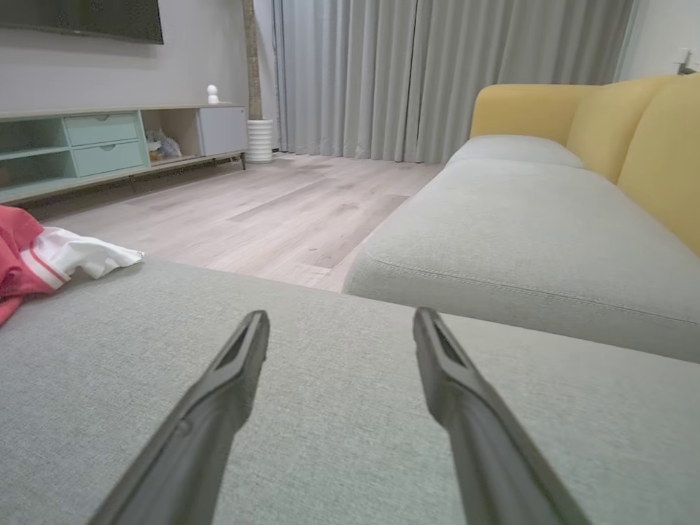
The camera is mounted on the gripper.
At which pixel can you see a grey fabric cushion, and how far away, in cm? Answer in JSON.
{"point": [52, 408], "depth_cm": 20.7}
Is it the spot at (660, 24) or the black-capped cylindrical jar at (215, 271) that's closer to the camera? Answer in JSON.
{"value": null}
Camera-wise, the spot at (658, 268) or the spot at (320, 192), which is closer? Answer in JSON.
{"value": "spot at (658, 268)"}
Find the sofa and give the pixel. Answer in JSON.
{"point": [525, 241]}
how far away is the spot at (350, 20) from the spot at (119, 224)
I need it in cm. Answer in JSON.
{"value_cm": 282.7}
